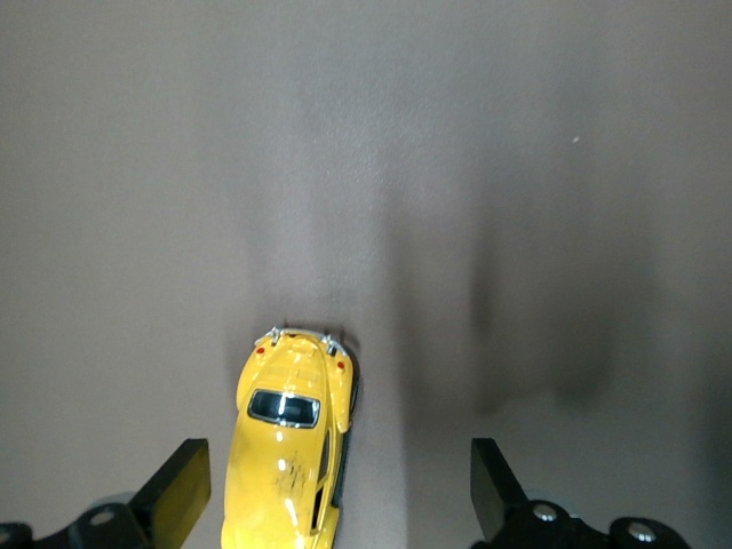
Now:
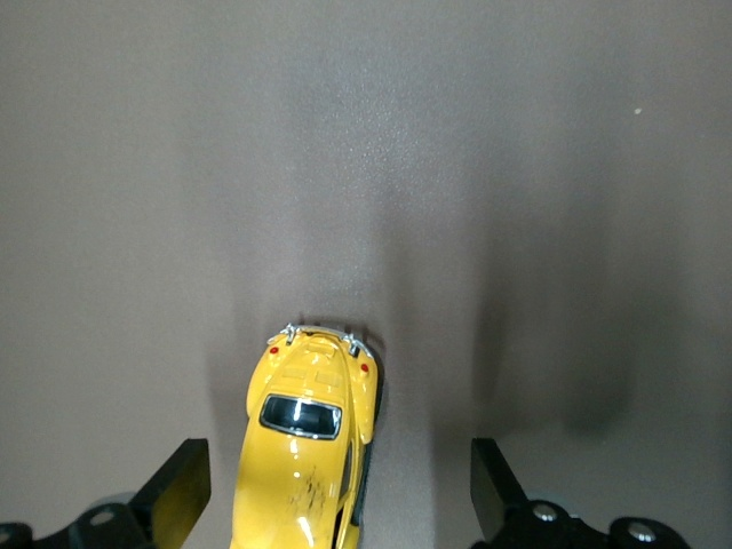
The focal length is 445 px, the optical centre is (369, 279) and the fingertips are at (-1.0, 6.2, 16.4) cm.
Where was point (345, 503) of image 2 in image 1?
[324, 485]
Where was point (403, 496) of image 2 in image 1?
[378, 480]
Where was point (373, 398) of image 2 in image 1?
[348, 392]
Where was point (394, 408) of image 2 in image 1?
[369, 400]
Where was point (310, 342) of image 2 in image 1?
[293, 343]
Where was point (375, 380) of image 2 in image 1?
[351, 375]
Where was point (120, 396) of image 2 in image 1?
[123, 393]
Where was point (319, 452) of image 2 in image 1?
[300, 439]
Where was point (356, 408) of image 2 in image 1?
[333, 401]
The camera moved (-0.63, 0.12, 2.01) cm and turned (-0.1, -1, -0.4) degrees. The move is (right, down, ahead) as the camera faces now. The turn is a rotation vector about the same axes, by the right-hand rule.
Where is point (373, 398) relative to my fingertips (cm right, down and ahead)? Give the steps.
Same point in image 1: (348, 392)
Lens distortion: small
With the camera's turn undone = (348, 392) rotated by (0.1, 1, 0.4) degrees = (355, 391)
Shift in x = 355 − 373 = -18 px
Pixels from centre = 355 − 369 = -14 px
Depth = (focal length × move right − pixels from centre × move ahead) / shift = (445 × (-0.63) − (-14) × 2.01) / (-18) = (-280.35 − (-28.14)) / (-18) = -252.21 / (-18) = 14.0 cm
Right of the camera = (x − centre x) × depth / focal length = (373 − 369) × 14.0 / 445 = 0.1 cm
Down from the camera = (y − centre y) × depth / focal length = (398 − 279) × 14.0 / 445 = 3.7 cm
Offset = (right, down, depth) − fingertips = (0.1, 3.7, 14.0) − (-1.0, 6.2, 16.4) = (1.1, -2.5, -2.4) cm
Would the fingertips close on that exact spot? no
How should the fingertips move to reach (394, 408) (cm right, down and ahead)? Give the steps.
Same point in image 1: (369, 400)
Lens distortion: small
With the camera's turn undone = (369, 400) rotated by (0.1, 1, 0.4) degrees = (376, 399)
Shift in x = 376 − 394 = -18 px
Pixels from centre = 376 − 369 = 7 px
Depth = (focal length × move right − pixels from centre × move ahead) / shift = (445 × (-0.63) − 7 × 2.01) / (-18) = (-280.35 − 14.07) / (-18) = -294.42 / (-18) = 16.4 cm
Right of the camera = (x − centre x) × depth / focal length = (394 − 369) × 16.4 / 445 = 0.9 cm
Down from the camera = (y − centre y) × depth / focal length = (408 − 279) × 16.4 / 445 = 4.8 cm
Offset = (right, down, depth) − fingertips = (0.9, 4.8, 16.4) − (-1.0, 6.2, 16.4) = (1.9, -1.4, 0.0) cm
Would the fingertips close on that exact spot? maybe
